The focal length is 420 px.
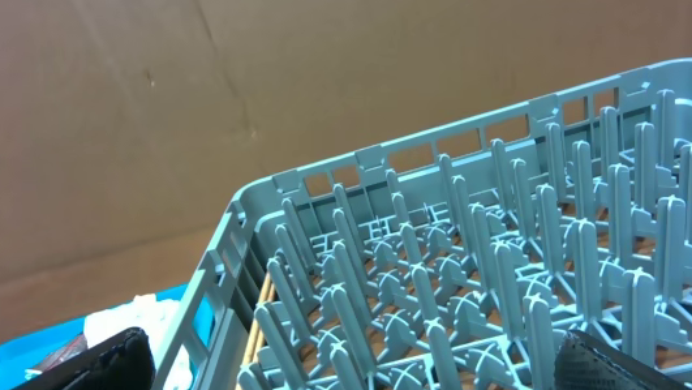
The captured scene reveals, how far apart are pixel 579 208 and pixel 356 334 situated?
0.242 m

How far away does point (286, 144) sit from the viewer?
608 mm

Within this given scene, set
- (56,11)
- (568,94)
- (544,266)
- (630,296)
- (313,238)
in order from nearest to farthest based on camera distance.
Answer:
(630,296) → (544,266) → (568,94) → (313,238) → (56,11)

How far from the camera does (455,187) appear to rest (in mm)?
373

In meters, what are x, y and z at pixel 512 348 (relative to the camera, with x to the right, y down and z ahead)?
(0.113, 0.104, 0.282)

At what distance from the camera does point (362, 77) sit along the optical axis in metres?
0.572

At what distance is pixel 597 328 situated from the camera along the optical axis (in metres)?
0.275

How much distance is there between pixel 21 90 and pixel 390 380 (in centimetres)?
60.9

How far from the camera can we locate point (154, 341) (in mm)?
361

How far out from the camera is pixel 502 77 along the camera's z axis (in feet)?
1.883

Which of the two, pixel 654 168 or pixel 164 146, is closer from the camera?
pixel 654 168

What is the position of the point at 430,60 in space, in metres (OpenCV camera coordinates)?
(0.114, -0.179, 0.564)

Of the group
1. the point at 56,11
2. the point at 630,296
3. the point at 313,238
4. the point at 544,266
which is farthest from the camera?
the point at 56,11

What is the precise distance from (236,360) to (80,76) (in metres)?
0.456

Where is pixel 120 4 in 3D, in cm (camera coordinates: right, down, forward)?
(-28.2, -23.9, 53.1)

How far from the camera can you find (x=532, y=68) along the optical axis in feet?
1.868

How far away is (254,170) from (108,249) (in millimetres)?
278

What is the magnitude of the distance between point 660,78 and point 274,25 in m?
0.439

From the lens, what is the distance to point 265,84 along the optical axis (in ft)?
1.882

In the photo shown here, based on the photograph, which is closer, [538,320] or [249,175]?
[538,320]

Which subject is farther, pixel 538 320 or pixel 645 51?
pixel 645 51

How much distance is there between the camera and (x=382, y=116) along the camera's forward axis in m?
0.594
